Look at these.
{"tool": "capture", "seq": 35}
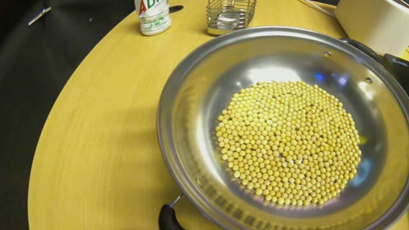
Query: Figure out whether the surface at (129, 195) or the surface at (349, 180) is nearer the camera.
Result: the surface at (349, 180)
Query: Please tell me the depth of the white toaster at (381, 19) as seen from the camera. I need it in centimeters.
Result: 24.1 centimeters
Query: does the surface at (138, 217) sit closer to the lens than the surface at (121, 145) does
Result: yes
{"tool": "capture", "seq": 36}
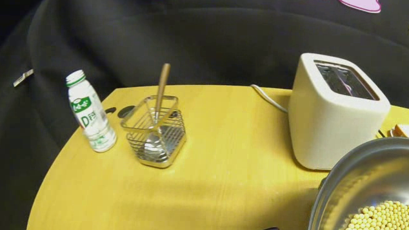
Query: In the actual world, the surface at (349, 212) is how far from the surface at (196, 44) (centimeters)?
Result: 63.4 centimeters
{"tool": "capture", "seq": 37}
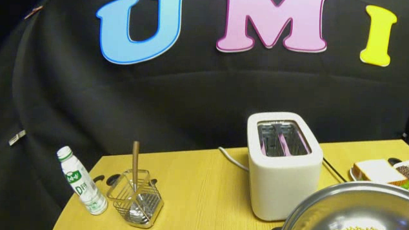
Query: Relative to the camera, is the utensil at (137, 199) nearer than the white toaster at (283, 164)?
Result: no
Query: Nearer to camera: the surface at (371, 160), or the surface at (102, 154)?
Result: the surface at (371, 160)
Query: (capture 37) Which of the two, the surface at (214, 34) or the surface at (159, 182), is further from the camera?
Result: the surface at (214, 34)
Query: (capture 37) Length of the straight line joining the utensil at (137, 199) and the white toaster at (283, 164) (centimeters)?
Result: 29.7 centimeters
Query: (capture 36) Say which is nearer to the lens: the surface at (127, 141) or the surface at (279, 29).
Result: the surface at (127, 141)
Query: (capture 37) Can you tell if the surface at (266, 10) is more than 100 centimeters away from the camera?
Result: no
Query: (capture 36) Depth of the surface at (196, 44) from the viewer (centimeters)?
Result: 63.2 centimeters
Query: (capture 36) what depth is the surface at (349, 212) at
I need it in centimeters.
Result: 13.5 centimeters
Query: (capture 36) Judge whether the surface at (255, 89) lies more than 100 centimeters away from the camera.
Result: no
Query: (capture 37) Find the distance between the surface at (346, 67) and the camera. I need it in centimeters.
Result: 58.9 centimeters
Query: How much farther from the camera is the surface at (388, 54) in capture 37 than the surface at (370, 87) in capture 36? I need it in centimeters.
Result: 28.2 centimeters
